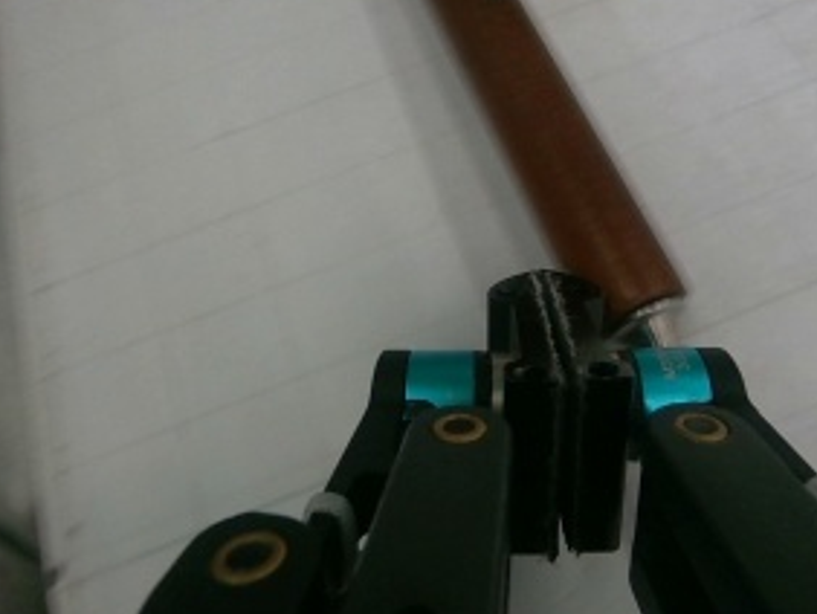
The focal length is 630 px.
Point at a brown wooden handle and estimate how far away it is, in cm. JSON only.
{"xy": [589, 212], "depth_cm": 10.8}
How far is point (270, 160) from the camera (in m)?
0.134
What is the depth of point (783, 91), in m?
0.129
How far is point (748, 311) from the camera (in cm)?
11.3
